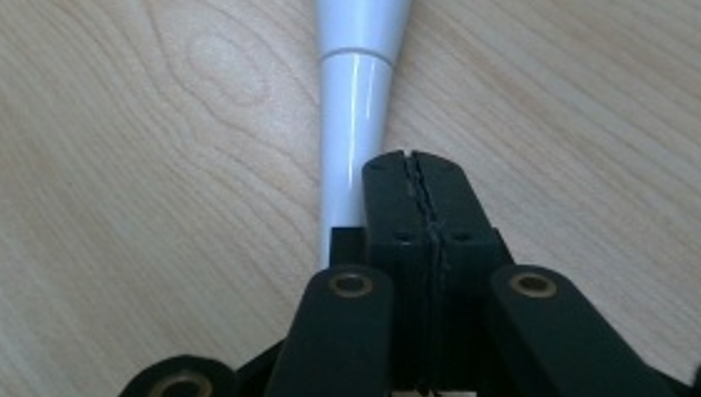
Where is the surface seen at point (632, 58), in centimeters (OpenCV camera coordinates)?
(6.8, -3.4, 12.7)

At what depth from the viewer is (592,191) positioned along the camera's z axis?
0.12m

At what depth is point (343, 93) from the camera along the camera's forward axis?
0.12 m

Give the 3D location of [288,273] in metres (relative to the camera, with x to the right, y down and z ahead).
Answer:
(-0.013, 0.016, 0.118)

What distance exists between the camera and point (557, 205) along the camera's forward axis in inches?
4.69

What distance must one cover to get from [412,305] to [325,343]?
22 millimetres

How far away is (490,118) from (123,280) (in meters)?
0.09

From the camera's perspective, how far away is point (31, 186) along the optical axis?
12.5cm

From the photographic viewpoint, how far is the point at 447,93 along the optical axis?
0.415 feet

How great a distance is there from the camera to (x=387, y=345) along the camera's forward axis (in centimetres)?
6.2

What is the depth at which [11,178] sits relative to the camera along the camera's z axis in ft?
0.41

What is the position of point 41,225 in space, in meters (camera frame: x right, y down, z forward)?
(-0.069, 0.006, 0.123)

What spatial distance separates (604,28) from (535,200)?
48 mm

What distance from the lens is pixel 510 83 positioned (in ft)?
0.41

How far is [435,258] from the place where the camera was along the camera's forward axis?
7.9cm

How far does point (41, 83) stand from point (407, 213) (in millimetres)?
101

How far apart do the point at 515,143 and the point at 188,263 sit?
78mm

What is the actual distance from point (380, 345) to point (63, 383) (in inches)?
3.33
